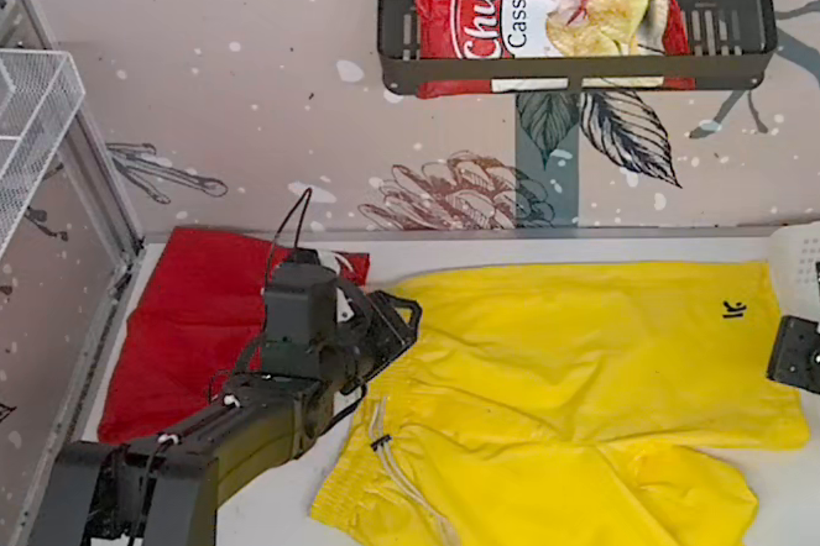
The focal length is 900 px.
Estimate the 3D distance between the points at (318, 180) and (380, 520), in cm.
52.1
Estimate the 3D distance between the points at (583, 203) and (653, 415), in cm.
36.2
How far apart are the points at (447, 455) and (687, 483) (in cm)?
26.2
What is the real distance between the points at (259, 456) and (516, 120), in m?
0.651
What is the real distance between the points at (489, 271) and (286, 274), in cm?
46.2
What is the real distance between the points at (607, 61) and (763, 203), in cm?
45.6
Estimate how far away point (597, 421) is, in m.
1.016
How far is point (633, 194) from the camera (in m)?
1.257
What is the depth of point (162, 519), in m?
0.512
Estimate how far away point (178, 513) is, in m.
0.514
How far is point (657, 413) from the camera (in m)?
1.036
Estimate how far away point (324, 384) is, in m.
0.771
